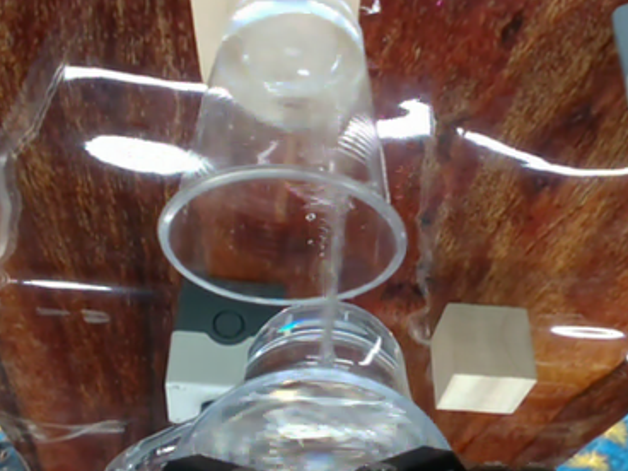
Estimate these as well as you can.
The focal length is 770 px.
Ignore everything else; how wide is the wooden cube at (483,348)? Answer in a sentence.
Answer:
The wooden cube at (483,348) has a width of 7 centimetres.
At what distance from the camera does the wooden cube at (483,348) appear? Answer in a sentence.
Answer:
The camera sees the wooden cube at (483,348) at a depth of 55 centimetres.
